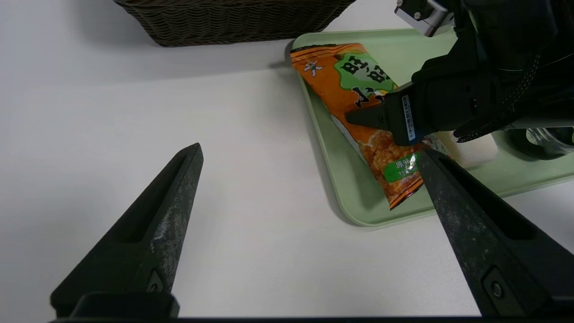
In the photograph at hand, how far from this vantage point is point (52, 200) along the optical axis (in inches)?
10.59

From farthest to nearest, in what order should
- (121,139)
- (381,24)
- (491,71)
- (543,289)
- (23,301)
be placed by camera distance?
(381,24) → (121,139) → (23,301) → (491,71) → (543,289)

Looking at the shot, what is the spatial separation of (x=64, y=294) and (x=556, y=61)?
26.3 cm

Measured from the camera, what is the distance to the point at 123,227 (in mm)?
80

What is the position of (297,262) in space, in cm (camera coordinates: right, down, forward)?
(1.1, 9.7, 28.3)

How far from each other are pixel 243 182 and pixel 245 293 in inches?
4.22

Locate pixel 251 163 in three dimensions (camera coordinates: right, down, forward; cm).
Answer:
(-3.8, 0.0, 31.7)

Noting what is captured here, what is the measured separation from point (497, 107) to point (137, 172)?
12.59 inches

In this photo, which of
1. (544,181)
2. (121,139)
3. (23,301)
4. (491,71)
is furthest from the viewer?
(544,181)

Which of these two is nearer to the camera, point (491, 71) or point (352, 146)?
point (491, 71)

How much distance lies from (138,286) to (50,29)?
416 mm

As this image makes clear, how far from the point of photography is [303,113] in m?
0.354

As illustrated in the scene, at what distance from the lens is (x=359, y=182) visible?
0.326m

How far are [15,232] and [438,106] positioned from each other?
387 millimetres

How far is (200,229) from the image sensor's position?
28.0cm

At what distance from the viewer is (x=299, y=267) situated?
0.281 metres

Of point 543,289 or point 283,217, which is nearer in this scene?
point 543,289

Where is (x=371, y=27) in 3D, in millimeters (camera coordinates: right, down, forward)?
(129, -207, 438)

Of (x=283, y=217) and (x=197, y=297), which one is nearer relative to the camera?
(x=197, y=297)

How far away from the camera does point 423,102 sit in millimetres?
254

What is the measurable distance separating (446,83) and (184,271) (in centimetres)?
28.0

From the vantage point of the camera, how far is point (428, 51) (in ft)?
1.428

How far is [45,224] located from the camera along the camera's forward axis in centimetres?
26.0
